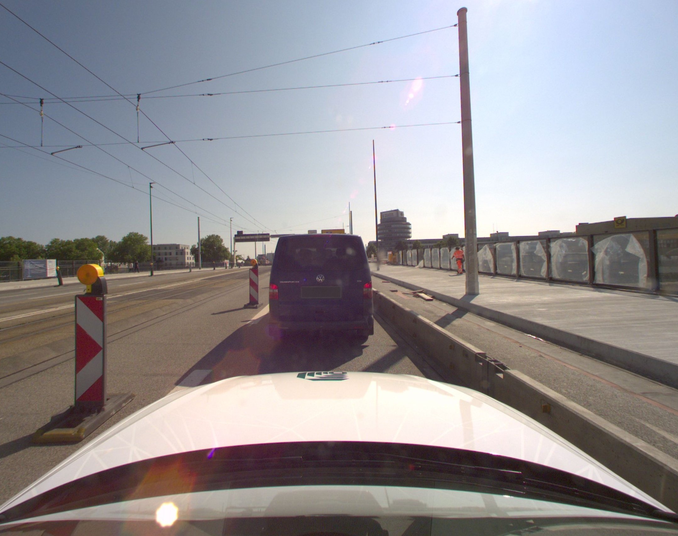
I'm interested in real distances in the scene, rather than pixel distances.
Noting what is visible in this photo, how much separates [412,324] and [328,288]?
1618 millimetres

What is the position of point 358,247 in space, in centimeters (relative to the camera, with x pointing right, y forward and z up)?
(30, 521, 34)

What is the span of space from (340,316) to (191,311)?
214 inches

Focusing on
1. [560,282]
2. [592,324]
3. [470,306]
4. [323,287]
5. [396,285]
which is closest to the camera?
[323,287]

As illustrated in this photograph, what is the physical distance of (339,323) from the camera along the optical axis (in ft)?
16.7

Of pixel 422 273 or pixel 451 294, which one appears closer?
pixel 451 294

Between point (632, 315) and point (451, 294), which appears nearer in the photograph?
point (632, 315)

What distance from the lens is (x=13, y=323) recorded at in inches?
248

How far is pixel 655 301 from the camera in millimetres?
8011

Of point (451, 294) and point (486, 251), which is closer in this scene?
point (451, 294)

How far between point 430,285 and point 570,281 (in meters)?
5.10

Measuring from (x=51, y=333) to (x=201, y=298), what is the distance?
5.39 meters

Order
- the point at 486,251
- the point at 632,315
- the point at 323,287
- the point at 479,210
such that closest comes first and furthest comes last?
the point at 323,287 < the point at 632,315 < the point at 479,210 < the point at 486,251

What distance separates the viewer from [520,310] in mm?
7694

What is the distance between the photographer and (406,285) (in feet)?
52.5

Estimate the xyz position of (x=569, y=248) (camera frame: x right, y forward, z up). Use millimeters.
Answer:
(8946, 12655, 787)

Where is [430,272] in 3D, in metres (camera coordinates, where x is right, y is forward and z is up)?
(6.43, 22.33, -0.27)

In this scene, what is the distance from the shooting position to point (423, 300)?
1124 centimetres

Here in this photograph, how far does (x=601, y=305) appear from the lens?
7847 mm

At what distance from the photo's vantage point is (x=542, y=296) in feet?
31.4

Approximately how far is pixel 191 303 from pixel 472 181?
404 inches

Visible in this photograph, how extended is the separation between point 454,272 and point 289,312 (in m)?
17.5

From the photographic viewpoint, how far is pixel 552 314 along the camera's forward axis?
23.4ft
